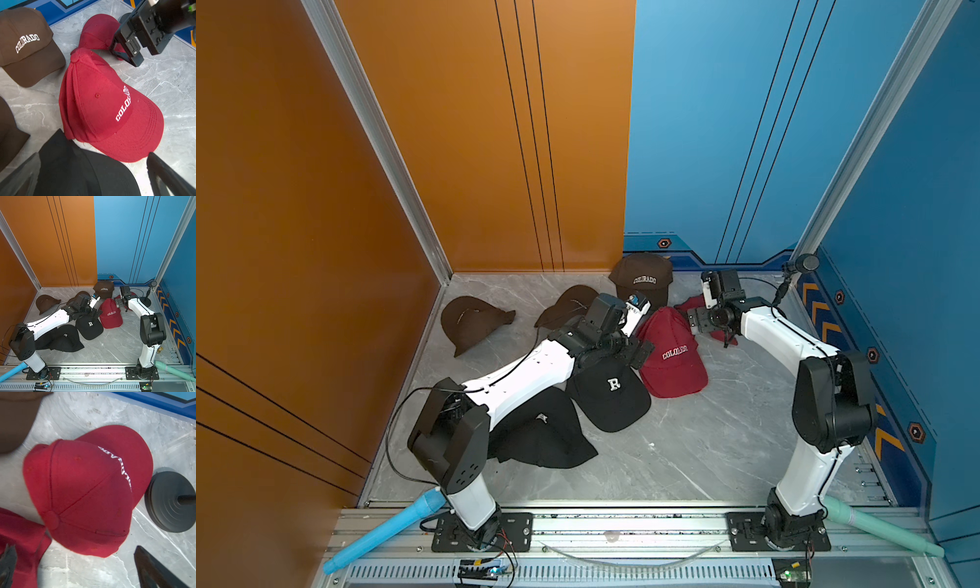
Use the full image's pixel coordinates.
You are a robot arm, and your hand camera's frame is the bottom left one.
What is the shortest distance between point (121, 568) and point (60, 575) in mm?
106

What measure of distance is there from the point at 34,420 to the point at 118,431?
0.161 meters

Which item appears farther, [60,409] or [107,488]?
[60,409]

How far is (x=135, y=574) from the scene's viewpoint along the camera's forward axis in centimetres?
23.4

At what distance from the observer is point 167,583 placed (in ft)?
0.240

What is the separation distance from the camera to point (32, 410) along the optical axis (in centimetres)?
19.1

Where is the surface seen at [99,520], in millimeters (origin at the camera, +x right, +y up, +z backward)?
(1, -27, -121)

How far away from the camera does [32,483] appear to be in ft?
0.362

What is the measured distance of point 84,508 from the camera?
0.111m

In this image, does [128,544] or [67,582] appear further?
[128,544]

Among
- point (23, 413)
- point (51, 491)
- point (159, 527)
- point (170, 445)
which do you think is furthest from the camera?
point (170, 445)

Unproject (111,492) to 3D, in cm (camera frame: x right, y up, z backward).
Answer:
(1.2, -0.2, -12.6)

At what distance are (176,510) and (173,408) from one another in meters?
0.248

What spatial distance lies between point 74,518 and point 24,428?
0.586 feet

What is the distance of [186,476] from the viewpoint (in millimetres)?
314

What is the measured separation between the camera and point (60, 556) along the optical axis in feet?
0.617

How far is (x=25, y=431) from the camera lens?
186mm
